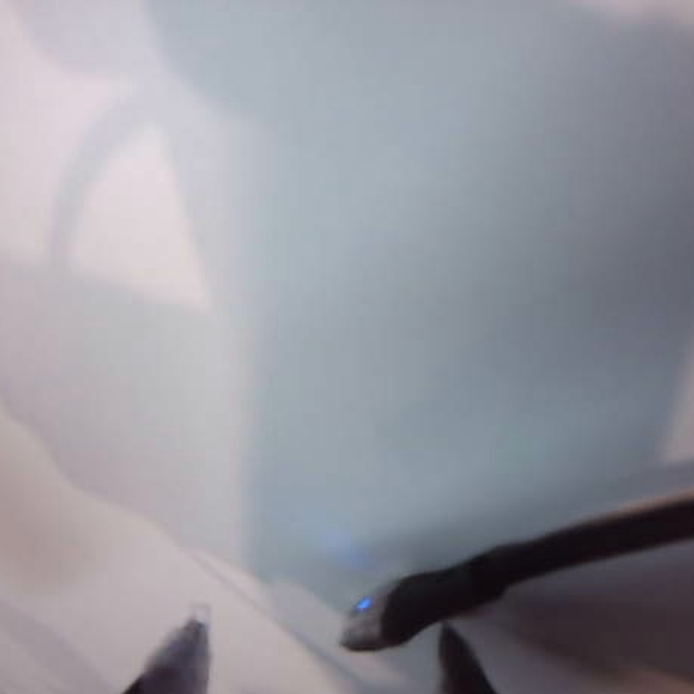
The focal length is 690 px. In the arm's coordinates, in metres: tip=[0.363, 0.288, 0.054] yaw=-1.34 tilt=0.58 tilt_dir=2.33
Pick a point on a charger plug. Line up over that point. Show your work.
Charger plug: at (397, 606)
Spot straight below the gripper: (390, 523)
Gap right in the image: about 0.005 m
Gap up in the image: about -0.007 m
Image right, in the arm's axes = (cos(yaw), sin(yaw)) = (cos(-1.34), sin(-1.34)) = (0.229, -0.973)
Image up, in the arm's axes = (-sin(yaw), cos(yaw)) = (0.973, 0.229)
Move = gap right * image right + gap up * image up = 0.005 * (0.229, -0.973) + (-0.007) * (0.973, 0.229) = (-0.006, -0.006) m
Target = tip + move = (0.363, 0.288) + (-0.006, -0.006) = (0.357, 0.282) m
Distance to move = sqrt((-0.006)^2 + (-0.006)^2) = 0.008 m
Lined up before the move (within 0.02 m)? 0.008 < 0.02, so yes
